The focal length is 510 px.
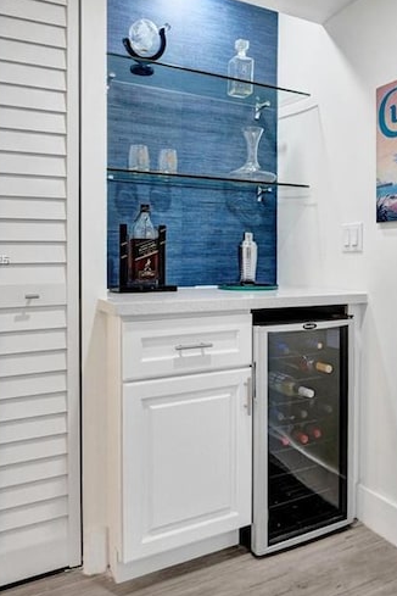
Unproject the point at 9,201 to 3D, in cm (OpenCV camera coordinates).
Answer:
(-66, -35, 184)

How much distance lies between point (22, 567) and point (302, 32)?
2.62 meters

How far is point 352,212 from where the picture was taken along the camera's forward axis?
2.23 meters

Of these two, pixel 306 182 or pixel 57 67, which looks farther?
pixel 306 182

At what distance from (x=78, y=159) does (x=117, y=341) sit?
696 mm

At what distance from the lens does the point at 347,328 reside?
7.13 feet

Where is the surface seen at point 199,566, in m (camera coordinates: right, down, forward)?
(0.01, 1.00, 2.01)

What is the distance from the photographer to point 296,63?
253 cm

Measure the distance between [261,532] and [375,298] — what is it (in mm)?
1040

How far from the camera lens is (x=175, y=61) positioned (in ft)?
7.84

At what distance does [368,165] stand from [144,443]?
1447 mm

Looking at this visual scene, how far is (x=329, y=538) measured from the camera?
2.16 m

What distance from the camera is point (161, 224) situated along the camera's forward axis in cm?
238

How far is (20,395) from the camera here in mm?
1899

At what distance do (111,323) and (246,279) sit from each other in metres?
0.85

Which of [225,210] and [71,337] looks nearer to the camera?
[71,337]

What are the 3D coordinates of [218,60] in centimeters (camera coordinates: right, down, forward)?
(11, -120, 249)

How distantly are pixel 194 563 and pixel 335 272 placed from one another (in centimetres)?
134

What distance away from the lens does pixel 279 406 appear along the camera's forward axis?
7.11ft

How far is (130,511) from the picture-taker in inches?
72.6

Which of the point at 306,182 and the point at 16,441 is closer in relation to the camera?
the point at 16,441
